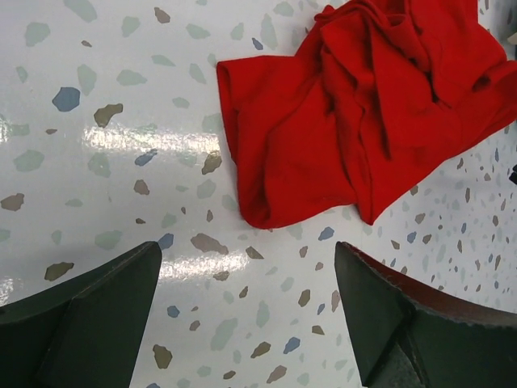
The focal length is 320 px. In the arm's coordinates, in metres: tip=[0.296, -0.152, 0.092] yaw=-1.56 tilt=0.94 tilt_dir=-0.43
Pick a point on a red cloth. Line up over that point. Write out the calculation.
Red cloth: pixel (393, 85)
Spot straight below the gripper: (188, 228)
Offset right in the picture ≈ 0.151 m
Offset up in the picture ≈ 0.112 m
Picture right, in the arm's axes = (cos(yaw), sin(yaw)) = (cos(-1.56), sin(-1.56)) = (0.011, -1.000)
Picture up, in the arm's axes = (-sin(yaw), cos(yaw)) = (1.000, 0.011)
Move = offset right · picture right + offset up · picture up = 0.151 · (0.011, -1.000) + 0.112 · (1.000, 0.011) = (0.114, -0.150) m
Target = tip + move = (0.296, -0.152) + (0.114, -0.150) = (0.410, -0.302) m
Distance to move = √(0.114² + (-0.150)²) = 0.188 m
Lined up before the move (within 0.02 m)? 0.188 ≥ 0.02, so no
